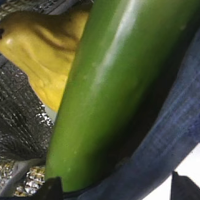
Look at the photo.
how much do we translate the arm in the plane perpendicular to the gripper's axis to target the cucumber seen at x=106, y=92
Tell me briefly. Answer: Roughly 0.1 in left and 1.4 in up.
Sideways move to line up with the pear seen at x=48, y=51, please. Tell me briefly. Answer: 1.3 in left.
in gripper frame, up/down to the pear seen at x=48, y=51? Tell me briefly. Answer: That's 1.9 in up, gripper frame.
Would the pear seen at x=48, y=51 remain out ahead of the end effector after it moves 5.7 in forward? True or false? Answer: False.
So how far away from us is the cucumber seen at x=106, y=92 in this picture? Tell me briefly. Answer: The depth is 5.2 in.
